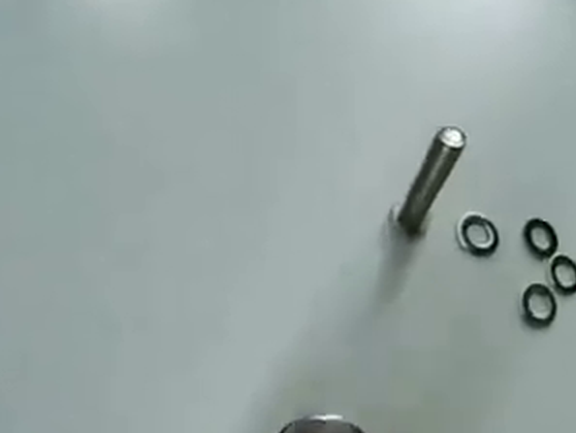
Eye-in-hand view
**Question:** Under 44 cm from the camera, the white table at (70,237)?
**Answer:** Yep.

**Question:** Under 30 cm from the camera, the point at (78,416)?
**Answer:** Yep.

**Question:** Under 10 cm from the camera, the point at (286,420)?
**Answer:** Nope.

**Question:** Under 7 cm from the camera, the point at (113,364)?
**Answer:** Nope.

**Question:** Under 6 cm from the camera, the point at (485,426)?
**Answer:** Nope.

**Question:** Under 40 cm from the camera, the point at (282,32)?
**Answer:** Yep.

